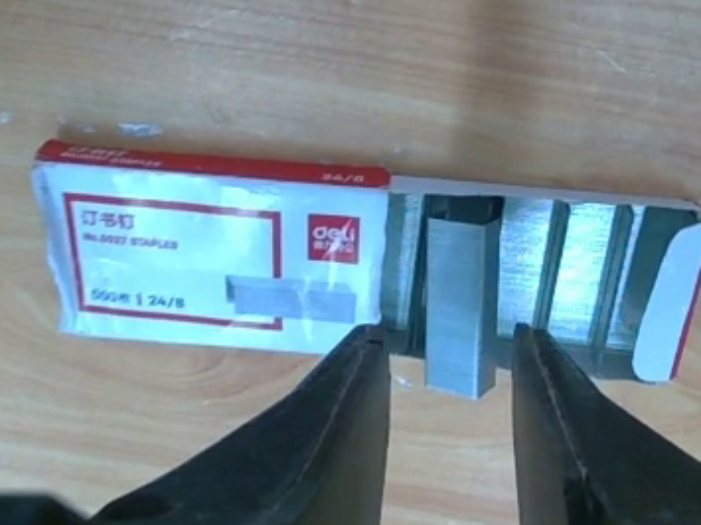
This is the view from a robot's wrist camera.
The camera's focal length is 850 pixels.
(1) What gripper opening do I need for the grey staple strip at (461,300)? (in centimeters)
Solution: 1.4 centimeters.
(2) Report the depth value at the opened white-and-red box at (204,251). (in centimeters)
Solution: 16.5 centimeters.
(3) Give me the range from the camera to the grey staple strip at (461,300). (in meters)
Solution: 0.165 meters.
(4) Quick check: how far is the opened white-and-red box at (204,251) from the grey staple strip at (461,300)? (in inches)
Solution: 2.0 inches.
